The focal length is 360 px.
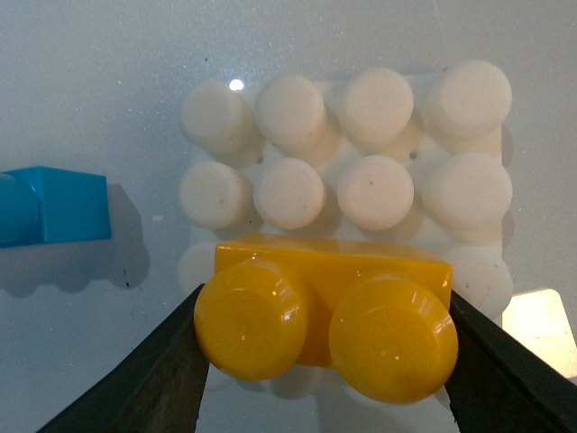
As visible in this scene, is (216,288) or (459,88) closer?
(216,288)

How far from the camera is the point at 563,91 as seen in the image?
0.14m

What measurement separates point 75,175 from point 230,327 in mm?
118

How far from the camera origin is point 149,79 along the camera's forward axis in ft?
0.57

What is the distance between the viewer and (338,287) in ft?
0.29

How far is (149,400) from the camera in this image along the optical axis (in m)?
0.06

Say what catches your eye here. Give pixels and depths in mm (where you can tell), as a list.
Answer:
- yellow block [325, 311]
- blue brick [53, 206]: 140 mm

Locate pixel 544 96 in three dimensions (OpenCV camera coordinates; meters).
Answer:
(0.099, -0.049, 0.138)

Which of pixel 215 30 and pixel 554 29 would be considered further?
pixel 215 30

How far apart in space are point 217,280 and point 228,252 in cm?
1.3

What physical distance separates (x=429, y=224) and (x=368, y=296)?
6.8 cm

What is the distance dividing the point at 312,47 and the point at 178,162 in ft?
0.26

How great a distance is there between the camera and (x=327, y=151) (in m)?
0.14

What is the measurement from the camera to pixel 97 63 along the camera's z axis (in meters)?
0.18

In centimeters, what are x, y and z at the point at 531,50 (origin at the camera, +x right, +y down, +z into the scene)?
(9.5, -6.7, 13.9)

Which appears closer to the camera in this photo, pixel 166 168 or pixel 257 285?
pixel 257 285

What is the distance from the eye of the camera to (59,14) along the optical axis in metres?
0.18

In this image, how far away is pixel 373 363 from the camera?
0.07 m
